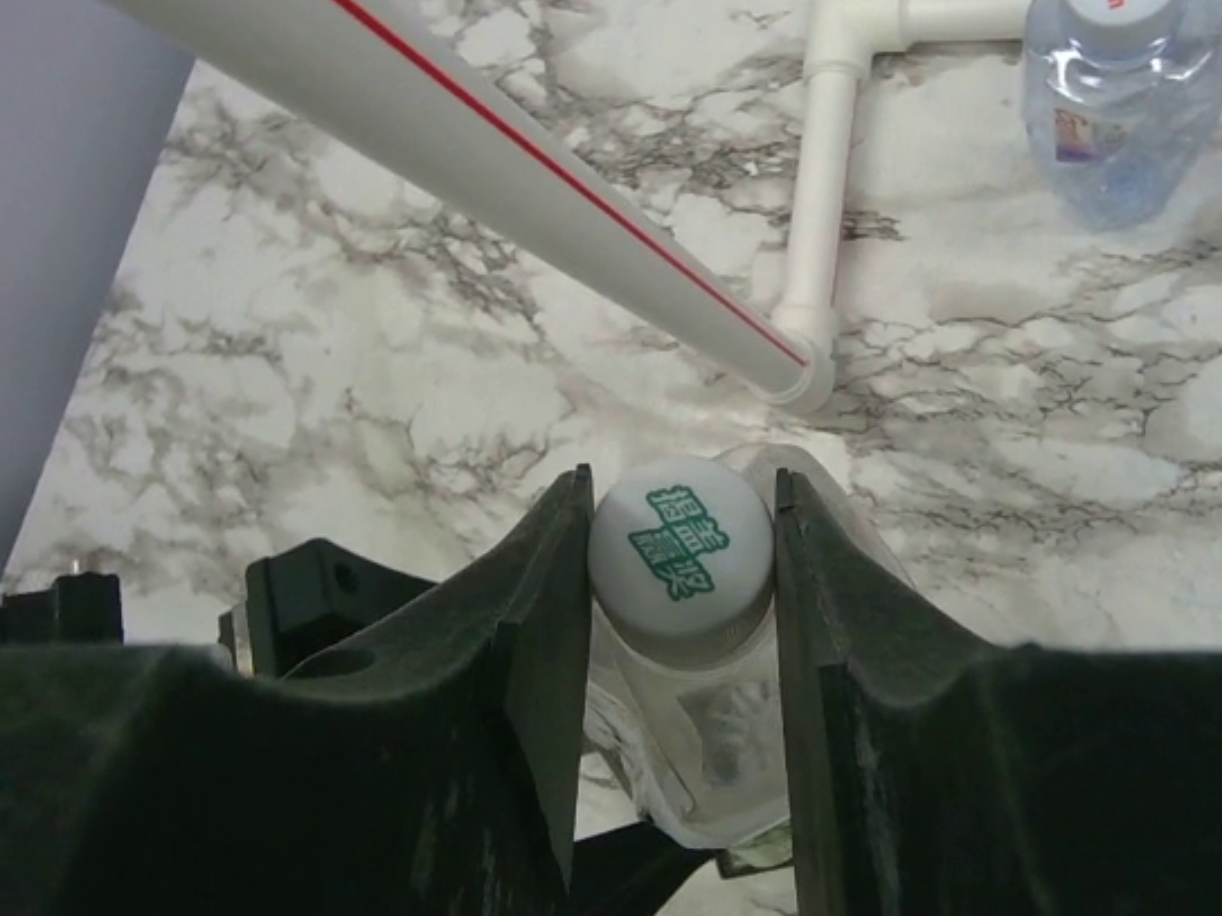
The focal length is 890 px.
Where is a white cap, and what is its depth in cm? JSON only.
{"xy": [683, 543], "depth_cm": 12.7}
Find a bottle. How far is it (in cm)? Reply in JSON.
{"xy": [1128, 25], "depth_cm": 23.5}
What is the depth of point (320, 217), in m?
0.57
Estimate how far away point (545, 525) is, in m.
0.12
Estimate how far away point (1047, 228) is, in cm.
40.7
